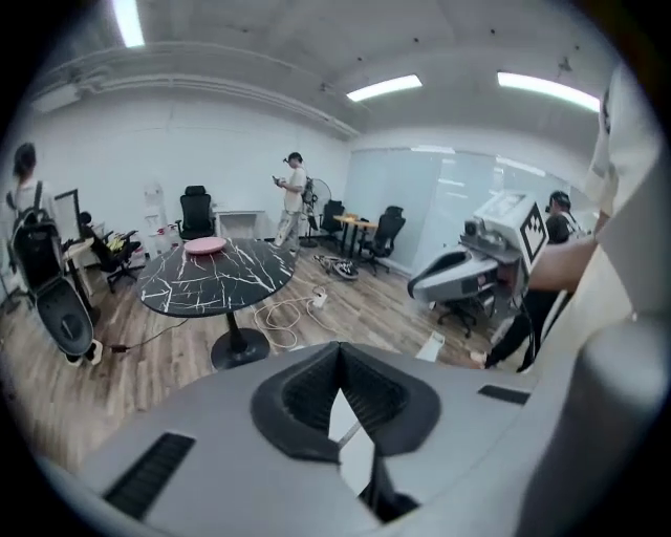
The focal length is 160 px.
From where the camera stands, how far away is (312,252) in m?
3.08

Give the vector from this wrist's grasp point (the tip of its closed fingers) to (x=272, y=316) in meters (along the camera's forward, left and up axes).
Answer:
(1.228, 0.588, -0.391)

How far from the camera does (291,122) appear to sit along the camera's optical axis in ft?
7.87

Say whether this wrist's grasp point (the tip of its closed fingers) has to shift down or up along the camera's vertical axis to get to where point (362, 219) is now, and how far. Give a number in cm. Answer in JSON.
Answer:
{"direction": "up", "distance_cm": 102.7}

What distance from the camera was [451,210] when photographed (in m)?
2.19

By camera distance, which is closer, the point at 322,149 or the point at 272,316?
the point at 272,316

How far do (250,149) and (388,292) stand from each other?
10.873 feet

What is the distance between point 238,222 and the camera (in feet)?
8.65

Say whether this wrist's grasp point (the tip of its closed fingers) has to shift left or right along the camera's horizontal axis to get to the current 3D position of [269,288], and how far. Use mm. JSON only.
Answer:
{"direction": "left", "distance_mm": 258}

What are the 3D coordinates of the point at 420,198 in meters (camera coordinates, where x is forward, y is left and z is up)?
(2.503, -1.512, 1.227)

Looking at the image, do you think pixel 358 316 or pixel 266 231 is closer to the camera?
pixel 358 316

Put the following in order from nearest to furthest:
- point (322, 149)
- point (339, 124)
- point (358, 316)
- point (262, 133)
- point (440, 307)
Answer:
point (358, 316) → point (440, 307) → point (262, 133) → point (339, 124) → point (322, 149)

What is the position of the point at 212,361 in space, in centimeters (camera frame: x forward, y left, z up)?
(81.4, 83.9, -63.9)

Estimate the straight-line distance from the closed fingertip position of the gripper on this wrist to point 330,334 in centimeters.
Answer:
128.6

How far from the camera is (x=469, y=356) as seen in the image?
1.15 metres

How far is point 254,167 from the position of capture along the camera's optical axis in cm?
240.2

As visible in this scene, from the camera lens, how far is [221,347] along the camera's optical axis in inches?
36.14

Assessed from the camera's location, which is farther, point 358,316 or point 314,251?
point 314,251

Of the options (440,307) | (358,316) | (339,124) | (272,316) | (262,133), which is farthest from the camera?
(339,124)

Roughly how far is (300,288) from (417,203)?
247.3 cm

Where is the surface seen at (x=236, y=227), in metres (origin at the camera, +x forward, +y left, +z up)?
(2.638, 1.875, 0.756)

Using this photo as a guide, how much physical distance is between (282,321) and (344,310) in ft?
2.07

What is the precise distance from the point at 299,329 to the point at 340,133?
417.5cm

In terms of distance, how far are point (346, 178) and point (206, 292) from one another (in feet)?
12.97

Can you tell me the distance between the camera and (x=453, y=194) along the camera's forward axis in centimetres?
210.3

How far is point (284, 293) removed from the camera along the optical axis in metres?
1.69

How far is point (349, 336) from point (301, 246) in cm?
237.2
